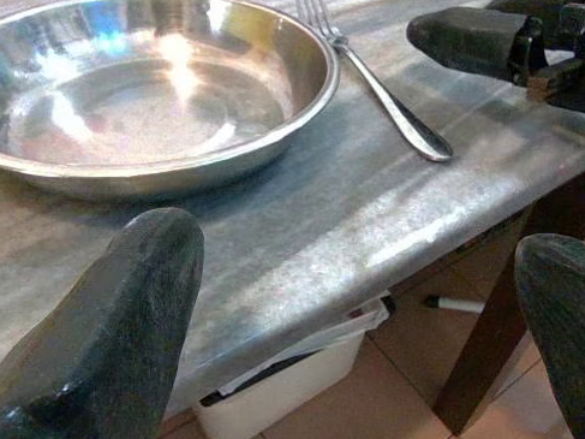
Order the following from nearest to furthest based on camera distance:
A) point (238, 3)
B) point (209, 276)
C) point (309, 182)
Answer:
point (209, 276), point (309, 182), point (238, 3)

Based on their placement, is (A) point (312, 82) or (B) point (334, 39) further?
(B) point (334, 39)

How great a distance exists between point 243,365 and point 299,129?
0.085 metres

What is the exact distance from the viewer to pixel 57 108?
220 millimetres

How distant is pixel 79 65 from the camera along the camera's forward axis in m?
0.236

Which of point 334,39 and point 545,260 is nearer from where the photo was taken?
point 545,260

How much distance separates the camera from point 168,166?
0.156 meters

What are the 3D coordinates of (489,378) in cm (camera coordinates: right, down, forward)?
(29.1, 23.5, 70.5)

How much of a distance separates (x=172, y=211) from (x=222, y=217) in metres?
0.089

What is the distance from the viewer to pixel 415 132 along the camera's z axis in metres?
0.226

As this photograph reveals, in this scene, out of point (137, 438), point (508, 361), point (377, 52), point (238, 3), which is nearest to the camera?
point (137, 438)

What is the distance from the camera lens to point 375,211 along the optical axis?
7.48 inches

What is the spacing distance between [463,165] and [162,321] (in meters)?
0.168

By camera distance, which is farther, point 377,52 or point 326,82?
point 377,52

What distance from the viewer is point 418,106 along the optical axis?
0.246m

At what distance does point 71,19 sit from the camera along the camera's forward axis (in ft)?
0.780

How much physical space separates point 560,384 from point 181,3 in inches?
9.56

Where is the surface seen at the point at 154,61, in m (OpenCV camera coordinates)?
(-0.069, -0.079, 0.247)

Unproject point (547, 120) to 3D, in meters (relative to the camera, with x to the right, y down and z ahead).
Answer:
(0.129, -0.050, 0.237)

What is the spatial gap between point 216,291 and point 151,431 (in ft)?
0.270

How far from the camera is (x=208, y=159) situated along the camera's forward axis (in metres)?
0.159

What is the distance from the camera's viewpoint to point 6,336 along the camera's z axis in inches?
5.76

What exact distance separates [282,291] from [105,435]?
100mm
